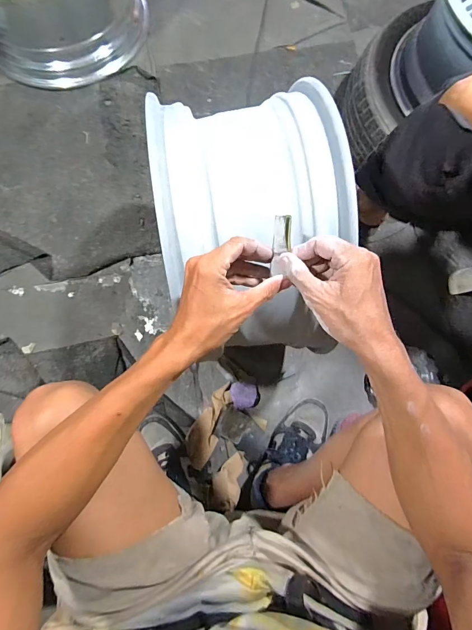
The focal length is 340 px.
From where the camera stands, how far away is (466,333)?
837 millimetres

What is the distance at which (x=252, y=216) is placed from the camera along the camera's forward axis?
0.435 meters

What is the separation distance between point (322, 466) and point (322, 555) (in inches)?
4.49

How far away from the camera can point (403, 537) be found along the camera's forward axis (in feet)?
1.239

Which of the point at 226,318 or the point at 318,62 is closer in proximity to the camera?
the point at 226,318

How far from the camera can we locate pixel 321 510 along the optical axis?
17.65 inches

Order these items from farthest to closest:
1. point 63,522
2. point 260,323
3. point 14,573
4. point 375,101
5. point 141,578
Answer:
point 375,101 > point 260,323 > point 141,578 > point 63,522 > point 14,573

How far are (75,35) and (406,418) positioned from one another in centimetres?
115.8

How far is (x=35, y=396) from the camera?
14.75 inches

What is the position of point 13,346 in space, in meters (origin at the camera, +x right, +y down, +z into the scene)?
(-0.512, 0.072, 0.776)

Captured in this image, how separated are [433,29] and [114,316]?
881 mm

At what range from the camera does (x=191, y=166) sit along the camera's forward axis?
427mm

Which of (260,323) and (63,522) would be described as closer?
(63,522)

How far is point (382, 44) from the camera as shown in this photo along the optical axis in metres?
0.799

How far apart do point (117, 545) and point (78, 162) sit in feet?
2.910

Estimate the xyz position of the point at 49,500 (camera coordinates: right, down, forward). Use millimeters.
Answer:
(-163, 161, 292)

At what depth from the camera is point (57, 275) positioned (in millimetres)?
804

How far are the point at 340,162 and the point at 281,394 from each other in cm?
51.5

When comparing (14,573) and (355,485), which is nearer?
(14,573)

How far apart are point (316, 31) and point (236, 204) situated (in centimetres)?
92.0

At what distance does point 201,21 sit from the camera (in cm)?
105.0

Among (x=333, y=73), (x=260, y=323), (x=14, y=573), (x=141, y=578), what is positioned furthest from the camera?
(x=333, y=73)

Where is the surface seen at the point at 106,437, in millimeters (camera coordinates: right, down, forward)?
(-121, 114, 314)
